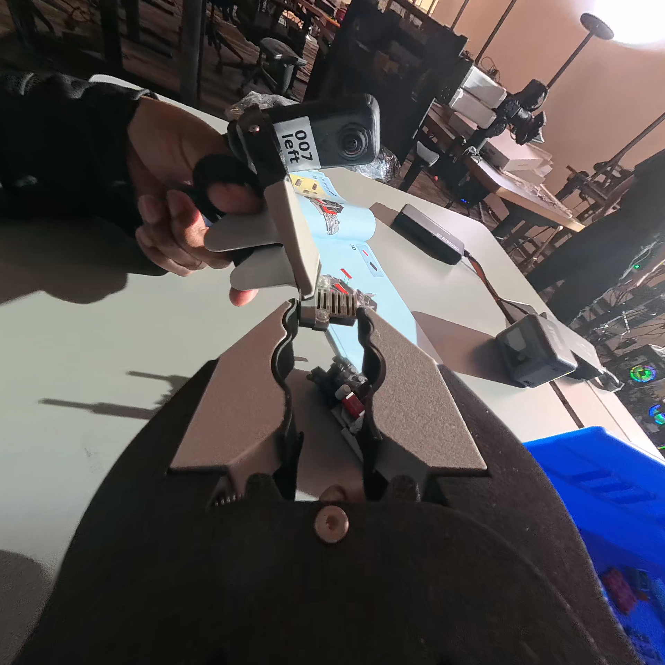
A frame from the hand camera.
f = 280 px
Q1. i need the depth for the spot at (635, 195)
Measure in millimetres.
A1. 1562 millimetres

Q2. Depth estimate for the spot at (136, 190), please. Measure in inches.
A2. 8.1 inches

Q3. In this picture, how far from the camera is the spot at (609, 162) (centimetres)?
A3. 219.2 centimetres

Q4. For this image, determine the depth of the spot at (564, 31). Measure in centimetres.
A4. 320.4 centimetres

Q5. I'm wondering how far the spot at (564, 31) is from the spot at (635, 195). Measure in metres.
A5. 3.297 metres

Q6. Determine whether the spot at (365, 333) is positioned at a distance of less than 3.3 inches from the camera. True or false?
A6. False

